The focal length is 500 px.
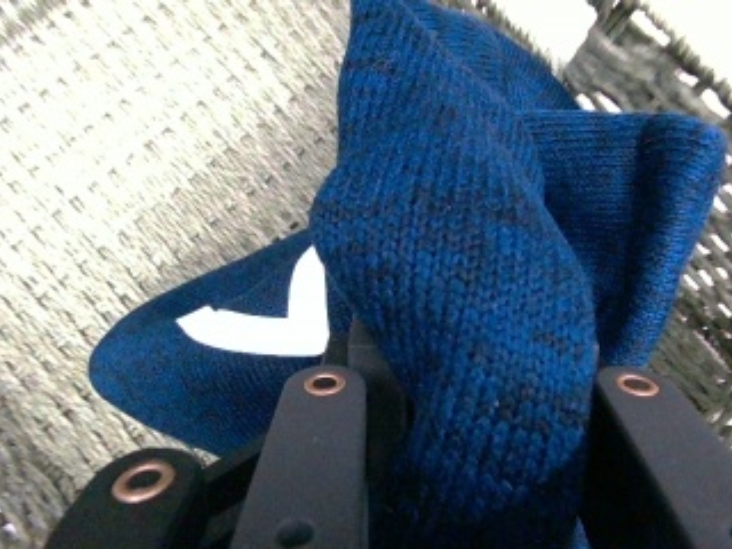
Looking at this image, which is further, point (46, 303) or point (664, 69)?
point (46, 303)

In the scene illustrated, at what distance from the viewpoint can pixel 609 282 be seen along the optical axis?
0.370 ft

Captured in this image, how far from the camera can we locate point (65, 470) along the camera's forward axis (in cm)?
21.9

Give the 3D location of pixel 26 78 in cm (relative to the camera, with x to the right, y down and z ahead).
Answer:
(-16.0, -9.3, 24.8)

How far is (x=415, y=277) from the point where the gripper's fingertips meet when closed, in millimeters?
37

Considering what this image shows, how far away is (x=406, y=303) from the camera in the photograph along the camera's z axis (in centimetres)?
7.7

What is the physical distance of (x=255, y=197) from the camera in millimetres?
234

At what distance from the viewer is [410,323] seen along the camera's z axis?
0.253ft

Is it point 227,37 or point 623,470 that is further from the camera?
point 227,37

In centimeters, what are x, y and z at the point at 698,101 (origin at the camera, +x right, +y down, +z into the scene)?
(9.1, -4.7, 12.8)

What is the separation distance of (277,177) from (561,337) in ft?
0.61

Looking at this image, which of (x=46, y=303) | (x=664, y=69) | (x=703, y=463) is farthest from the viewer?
(x=46, y=303)

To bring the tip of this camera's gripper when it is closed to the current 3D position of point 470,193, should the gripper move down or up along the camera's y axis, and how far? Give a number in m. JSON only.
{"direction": "up", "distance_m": 0.021}

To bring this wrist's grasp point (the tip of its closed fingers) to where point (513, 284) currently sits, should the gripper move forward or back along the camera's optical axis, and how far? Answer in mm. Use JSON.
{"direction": "back", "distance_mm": 37}

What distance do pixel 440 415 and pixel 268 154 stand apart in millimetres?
191

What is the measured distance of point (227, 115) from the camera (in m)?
0.24

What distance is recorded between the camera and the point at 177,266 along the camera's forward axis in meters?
0.23

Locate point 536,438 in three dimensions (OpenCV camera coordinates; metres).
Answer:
(0.024, 0.023, 0.067)

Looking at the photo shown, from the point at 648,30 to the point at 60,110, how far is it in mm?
249

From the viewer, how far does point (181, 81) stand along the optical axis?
0.24 metres

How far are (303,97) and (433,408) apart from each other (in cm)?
20.2

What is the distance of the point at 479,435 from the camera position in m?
0.07

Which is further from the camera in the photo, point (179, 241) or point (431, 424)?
point (179, 241)

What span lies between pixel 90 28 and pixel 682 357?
0.32 m

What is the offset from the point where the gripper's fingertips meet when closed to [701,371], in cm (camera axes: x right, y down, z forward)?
(13.4, 3.7, 10.2)

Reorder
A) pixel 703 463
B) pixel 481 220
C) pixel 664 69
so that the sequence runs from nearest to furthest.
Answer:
pixel 703 463, pixel 481 220, pixel 664 69

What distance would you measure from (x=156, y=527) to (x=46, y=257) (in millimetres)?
221
